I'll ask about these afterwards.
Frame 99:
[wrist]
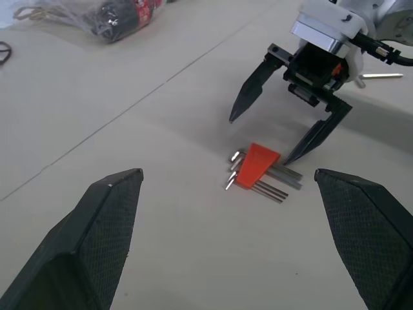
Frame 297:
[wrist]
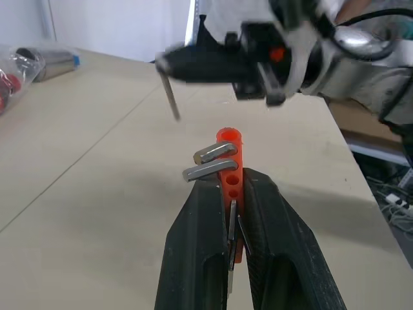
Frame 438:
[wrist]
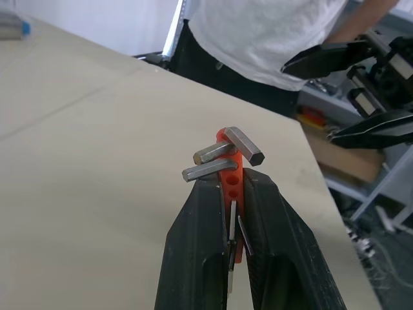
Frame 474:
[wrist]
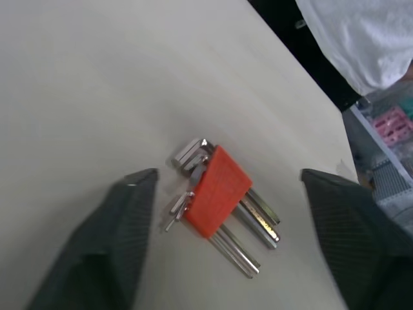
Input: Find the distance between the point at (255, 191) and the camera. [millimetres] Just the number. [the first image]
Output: 222
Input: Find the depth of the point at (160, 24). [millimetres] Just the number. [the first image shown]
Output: 488
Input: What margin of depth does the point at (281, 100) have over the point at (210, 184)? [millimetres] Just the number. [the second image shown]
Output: 121
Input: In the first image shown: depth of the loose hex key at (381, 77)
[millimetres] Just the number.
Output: 346
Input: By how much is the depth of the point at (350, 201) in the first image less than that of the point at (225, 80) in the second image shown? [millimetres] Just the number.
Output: 122
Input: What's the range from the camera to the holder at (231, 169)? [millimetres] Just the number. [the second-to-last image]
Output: 88
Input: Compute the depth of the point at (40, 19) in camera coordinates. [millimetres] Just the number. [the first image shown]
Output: 483
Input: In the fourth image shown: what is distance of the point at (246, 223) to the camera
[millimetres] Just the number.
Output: 135
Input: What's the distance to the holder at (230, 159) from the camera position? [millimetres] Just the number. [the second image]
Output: 87
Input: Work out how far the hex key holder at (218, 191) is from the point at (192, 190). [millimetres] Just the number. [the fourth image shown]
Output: 13
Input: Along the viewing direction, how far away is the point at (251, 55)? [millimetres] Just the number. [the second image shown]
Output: 198
